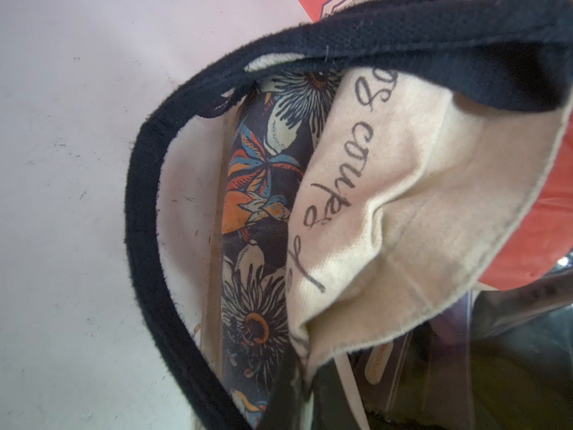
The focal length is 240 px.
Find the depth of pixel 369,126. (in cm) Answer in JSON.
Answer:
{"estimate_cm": 8.4}
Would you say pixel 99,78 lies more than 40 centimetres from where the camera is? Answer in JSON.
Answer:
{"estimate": false}
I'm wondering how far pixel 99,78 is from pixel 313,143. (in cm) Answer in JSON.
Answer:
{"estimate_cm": 17.0}
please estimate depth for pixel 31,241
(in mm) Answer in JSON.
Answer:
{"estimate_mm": 140}
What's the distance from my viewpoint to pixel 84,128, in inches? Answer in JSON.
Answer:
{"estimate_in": 6.6}
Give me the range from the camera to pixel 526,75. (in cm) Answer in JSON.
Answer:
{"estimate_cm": 6.3}
